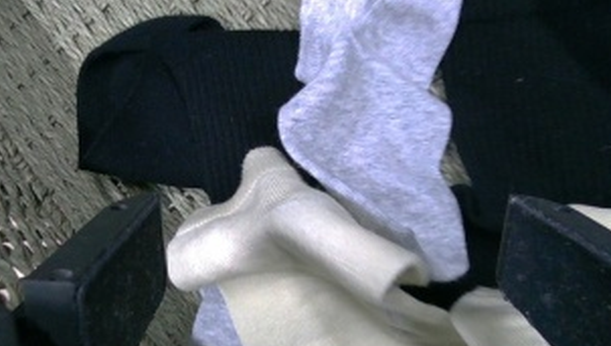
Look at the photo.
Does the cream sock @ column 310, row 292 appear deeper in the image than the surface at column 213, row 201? No.
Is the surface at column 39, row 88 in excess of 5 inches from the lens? Yes.
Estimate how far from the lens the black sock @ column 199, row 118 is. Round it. 7 inches.
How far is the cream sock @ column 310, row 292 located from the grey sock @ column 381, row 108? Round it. 3 inches.
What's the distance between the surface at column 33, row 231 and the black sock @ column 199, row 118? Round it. 3 inches.
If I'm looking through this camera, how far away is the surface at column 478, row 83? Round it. 7 inches.
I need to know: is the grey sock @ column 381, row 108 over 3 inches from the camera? Yes.
